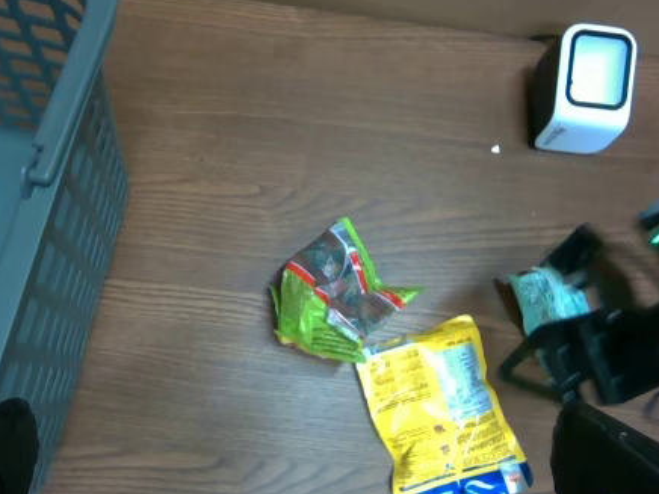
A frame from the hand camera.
Given 80cm, is point <458, 460> nearer the camera than that? (yes/no)

Yes.

Which is more close to camera, point <313, 473> or point <62, 349>? Tell me briefly.

Point <62, 349>, I think.

What distance separates point <70, 466> from the camera? Answer in centimetres. Tell me briefly.

Somewhere near 43.5cm.

What is the depth value of point <272, 444>? Answer in centimetres. Answer in a sentence.

It's 47.2cm away.

distance from point <306, 485> to point <62, 349>? Answer in centimetres. Answer in a sentence.

That's roughly 26.0cm.

Estimate, in the real 3D scene, the distance from point <70, 466> to point <313, 473>. Answer in centimetres. Answer in a sentence.

They're about 23.0cm apart.

Let me know the depth of point <556, 310>. Answer in centimetres. Tell me briefly.

45.8cm from the camera.

